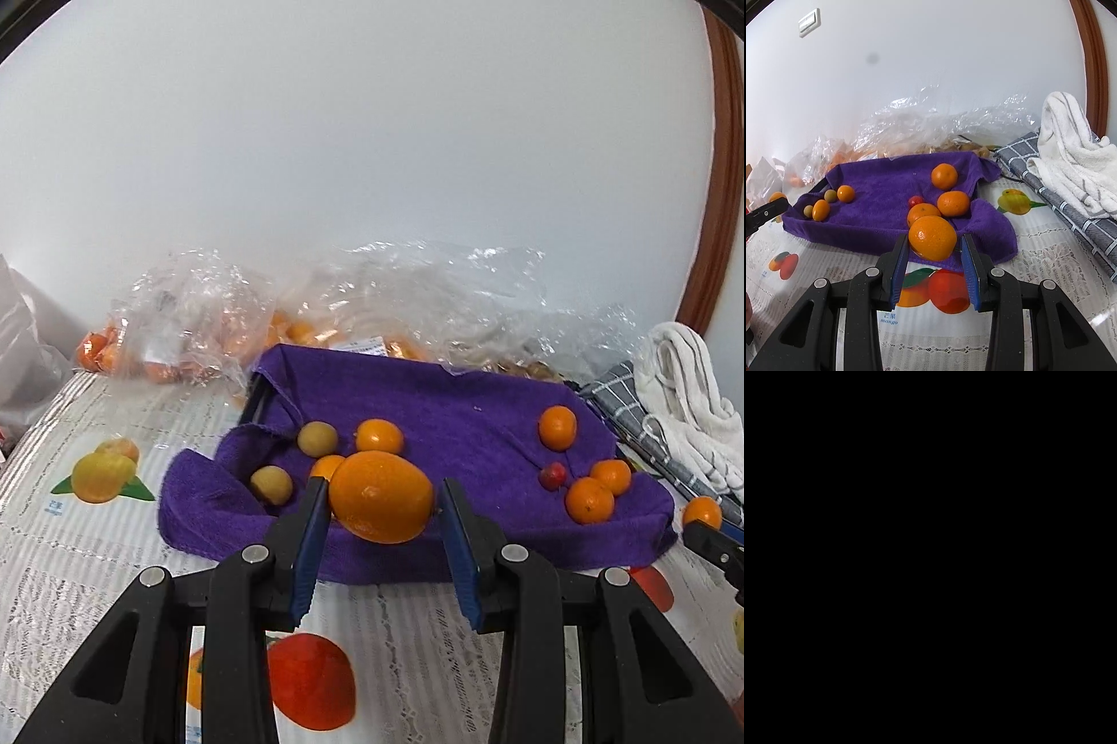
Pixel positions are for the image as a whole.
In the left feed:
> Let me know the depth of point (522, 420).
Point (522, 420) has a depth from the camera of 33.2 centimeters.
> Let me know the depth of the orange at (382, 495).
The orange at (382, 495) has a depth from the camera of 10.4 centimeters.
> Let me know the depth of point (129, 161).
Point (129, 161) has a depth from the camera of 29.5 centimeters.
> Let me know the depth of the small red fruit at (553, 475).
The small red fruit at (553, 475) has a depth from the camera of 24.5 centimeters.
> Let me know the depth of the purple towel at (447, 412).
The purple towel at (447, 412) has a depth from the camera of 33.2 centimeters.
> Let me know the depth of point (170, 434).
Point (170, 434) has a depth from the camera of 24.3 centimeters.
